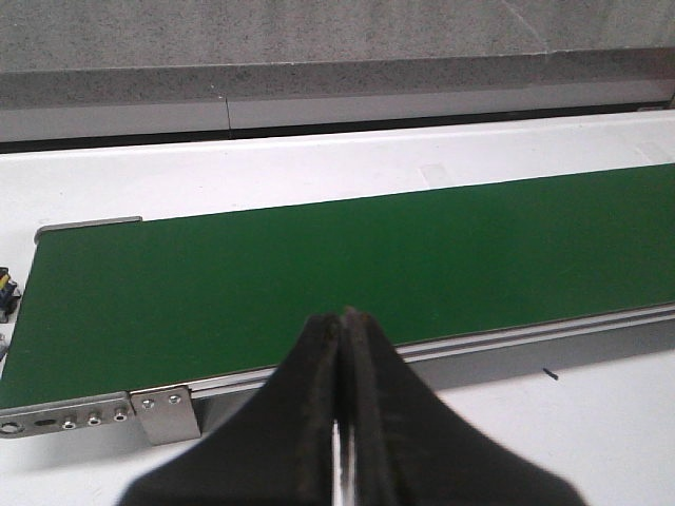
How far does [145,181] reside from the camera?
0.555 meters

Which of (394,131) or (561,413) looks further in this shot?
(394,131)

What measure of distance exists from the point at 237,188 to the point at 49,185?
0.194m

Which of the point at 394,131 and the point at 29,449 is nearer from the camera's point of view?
the point at 29,449

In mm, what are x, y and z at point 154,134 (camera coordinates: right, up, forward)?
(-214, 111, 604)

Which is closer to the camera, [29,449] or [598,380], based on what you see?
[29,449]

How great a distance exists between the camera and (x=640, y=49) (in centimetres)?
63.1

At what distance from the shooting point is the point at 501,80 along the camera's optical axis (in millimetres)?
629

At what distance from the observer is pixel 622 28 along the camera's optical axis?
666 millimetres

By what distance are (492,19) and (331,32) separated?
0.700ft

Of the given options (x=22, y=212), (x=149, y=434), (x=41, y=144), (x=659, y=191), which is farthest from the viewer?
(x=41, y=144)

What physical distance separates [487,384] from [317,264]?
0.163m

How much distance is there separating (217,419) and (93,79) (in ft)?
1.218

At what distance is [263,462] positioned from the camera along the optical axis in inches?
2.51

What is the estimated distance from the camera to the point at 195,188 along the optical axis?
0.552m

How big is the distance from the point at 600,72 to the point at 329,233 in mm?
450

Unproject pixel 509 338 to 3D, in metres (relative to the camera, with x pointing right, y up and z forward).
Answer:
(0.120, -0.076, 0.363)

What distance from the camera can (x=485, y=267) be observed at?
15.70 inches

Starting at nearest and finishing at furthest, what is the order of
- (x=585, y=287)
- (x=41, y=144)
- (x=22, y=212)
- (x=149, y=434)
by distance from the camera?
(x=149, y=434), (x=585, y=287), (x=22, y=212), (x=41, y=144)

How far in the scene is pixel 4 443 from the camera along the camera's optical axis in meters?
0.357

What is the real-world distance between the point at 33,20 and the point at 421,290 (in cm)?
53.7

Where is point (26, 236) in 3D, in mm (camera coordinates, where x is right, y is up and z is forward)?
(-294, -7, 492)

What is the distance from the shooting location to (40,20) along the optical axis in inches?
23.22
